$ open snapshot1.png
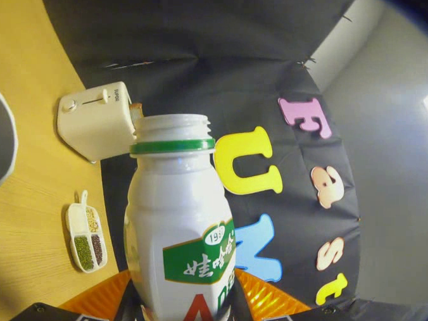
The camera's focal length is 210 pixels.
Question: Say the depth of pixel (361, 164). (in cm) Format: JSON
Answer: {"estimate_cm": 176.0}

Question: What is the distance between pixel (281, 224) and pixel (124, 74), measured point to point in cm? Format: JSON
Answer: {"estimate_cm": 115.0}

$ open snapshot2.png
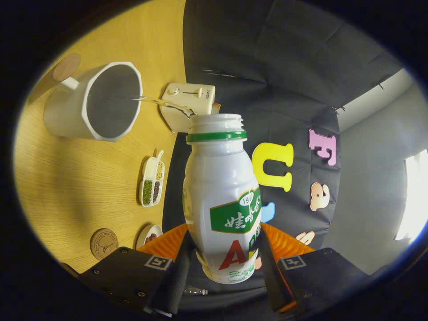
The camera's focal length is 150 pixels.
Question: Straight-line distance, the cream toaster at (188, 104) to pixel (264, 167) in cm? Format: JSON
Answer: {"estimate_cm": 65.9}

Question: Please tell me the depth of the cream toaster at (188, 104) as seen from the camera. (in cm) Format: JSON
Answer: {"estimate_cm": 45.7}

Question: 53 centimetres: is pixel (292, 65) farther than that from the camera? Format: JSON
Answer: {"estimate": true}

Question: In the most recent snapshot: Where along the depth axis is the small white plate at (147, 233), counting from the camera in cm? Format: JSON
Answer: {"estimate_cm": 40.4}

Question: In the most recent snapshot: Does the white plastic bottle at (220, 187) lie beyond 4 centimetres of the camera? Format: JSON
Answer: {"estimate": true}

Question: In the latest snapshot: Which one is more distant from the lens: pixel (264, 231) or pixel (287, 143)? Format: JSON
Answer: {"estimate": "pixel (287, 143)"}

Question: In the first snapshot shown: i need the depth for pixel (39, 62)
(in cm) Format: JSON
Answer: {"estimate_cm": 33.4}

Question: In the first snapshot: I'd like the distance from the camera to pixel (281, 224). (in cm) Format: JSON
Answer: {"estimate_cm": 87.8}

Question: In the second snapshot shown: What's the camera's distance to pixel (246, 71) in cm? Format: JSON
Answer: {"estimate_cm": 87.8}

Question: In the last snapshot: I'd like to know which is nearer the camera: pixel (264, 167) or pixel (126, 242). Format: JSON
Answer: {"estimate": "pixel (126, 242)"}

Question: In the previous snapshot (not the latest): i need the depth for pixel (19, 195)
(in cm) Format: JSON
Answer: {"estimate_cm": 22.2}

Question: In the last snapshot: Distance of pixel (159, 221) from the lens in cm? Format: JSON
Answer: {"estimate_cm": 62.9}

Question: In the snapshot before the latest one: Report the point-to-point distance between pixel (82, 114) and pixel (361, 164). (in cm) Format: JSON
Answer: {"estimate_cm": 228.2}

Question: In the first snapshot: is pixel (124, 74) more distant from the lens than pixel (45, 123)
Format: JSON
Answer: {"estimate": true}

